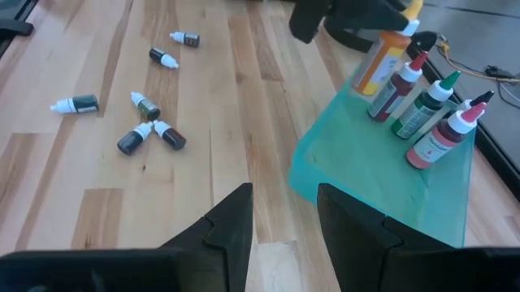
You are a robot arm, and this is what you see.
<question>Measure the gap from the fingertips to the small red bottle at (400, 85).
[a] 0.119 meters
[b] 0.343 meters
[c] 0.202 meters
[d] 0.583 meters</question>
<answer>[b] 0.343 meters</answer>
<question>Estimate the left/right move needed to align the gripper with the bigger orange bottle at (388, 47).
[a] 0.132 meters to the right
[b] 0.132 meters to the left</question>
<answer>[a] 0.132 meters to the right</answer>
<question>How far in front of the end effector tip, along its axis, is the bigger orange bottle at (388, 47)?
[a] 0.218 meters
[b] 0.352 meters</question>
<answer>[a] 0.218 meters</answer>
